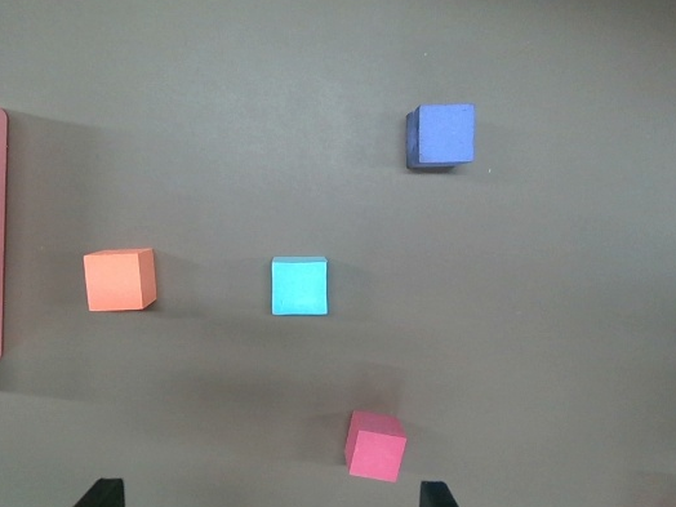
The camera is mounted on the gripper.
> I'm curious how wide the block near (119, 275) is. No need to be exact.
3 inches
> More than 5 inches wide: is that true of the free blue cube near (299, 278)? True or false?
False
